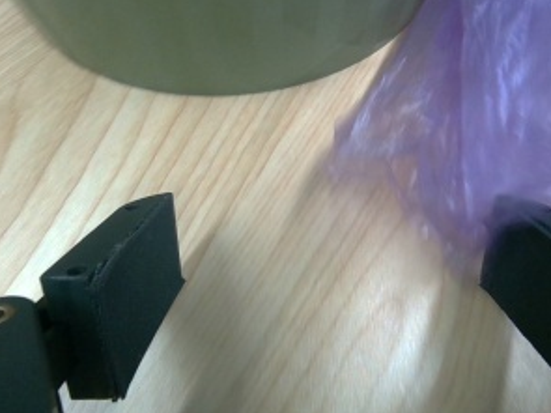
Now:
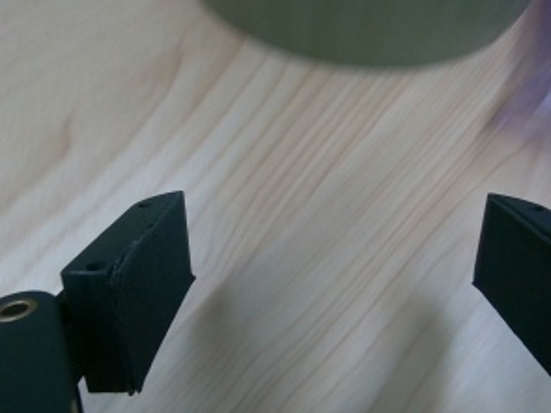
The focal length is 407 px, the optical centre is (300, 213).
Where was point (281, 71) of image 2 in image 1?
[144, 113]
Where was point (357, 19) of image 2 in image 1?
[213, 46]
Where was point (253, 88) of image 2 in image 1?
[109, 144]
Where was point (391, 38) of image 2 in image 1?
[264, 60]
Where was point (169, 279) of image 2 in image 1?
on the gripper
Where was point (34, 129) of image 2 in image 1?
out of view
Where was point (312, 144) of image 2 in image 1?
[187, 208]
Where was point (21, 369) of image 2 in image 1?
on the gripper
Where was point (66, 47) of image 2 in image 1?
out of view
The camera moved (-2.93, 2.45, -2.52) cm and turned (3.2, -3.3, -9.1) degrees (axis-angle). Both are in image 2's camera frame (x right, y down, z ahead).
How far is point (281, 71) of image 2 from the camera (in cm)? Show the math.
In image 1: (144, 113)
Lens distortion: small
Without the rotation = (144, 113) rotated by (-3.2, 3.3, 9.1) degrees = (187, 118)
Parallax in x = 187 - 281 = -94 px
Pixels from centre = 187 - 300 = -113 px
Depth = (focal length * move right - pixels from centre * move ahead) / parallax = (407 * (-2.93) - (-113) * (-2.52)) / (-94) = (-1192.51 - 284.76) / (-94) = -1477.27 / (-94) = 15.7 cm
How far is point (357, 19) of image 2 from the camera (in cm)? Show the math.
In image 1: (213, 46)
Lens distortion: small
Without the rotation = (213, 46) rotated by (-3.2, 3.3, 9.1) degrees = (264, 64)
Parallax in x = 264 - 357 = -93 px
Pixels from centre = 264 - 300 = -36 px
Depth = (focal length * move right - pixels from centre * move ahead) / parallax = (407 * (-2.93) - (-36) * (-2.52)) / (-93) = (-1192.51 - 90.72) / (-93) = -1283.23 / (-93) = 13.8 cm
